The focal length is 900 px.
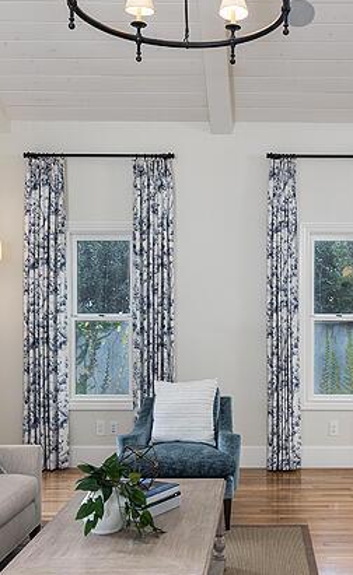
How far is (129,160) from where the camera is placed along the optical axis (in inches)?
295

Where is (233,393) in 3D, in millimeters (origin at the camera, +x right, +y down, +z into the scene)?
(471, 860, 7464)

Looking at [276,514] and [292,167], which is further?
[292,167]

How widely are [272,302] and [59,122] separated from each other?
2294 mm

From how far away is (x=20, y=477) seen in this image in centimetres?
524

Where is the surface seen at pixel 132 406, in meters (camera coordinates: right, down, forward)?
(-0.34, 0.95, 7.51)

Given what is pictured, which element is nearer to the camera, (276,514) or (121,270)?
(276,514)

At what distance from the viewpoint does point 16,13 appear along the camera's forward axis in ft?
20.0

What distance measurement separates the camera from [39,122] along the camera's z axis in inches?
296

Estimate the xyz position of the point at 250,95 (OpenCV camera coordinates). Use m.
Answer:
(0.57, -1.49, 6.92)

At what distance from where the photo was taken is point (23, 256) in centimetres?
751

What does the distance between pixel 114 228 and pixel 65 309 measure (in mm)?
769

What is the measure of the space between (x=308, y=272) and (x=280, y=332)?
582mm

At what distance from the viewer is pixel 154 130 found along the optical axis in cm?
744

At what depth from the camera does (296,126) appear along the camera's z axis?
288 inches

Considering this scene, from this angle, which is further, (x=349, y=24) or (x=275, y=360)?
(x=275, y=360)

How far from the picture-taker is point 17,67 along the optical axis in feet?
22.0

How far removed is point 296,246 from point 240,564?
311 cm

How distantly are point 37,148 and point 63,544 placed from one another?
171 inches

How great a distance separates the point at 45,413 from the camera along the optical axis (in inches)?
294

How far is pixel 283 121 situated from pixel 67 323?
2.44 m
